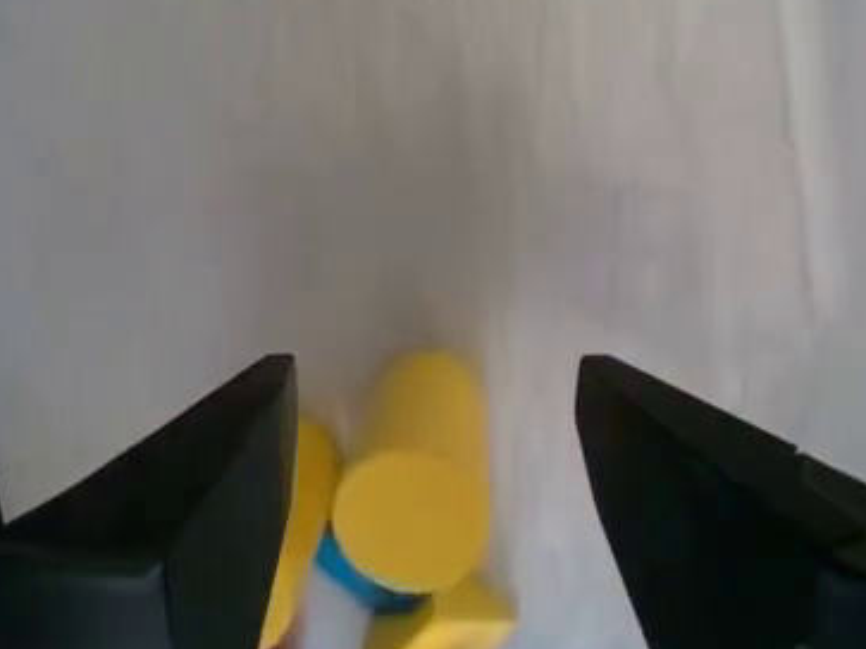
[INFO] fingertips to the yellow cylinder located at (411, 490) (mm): 49
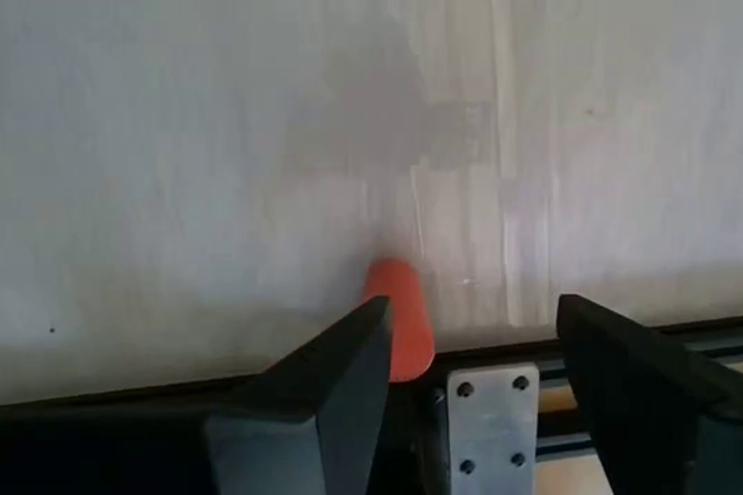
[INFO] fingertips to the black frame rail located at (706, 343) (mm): 207
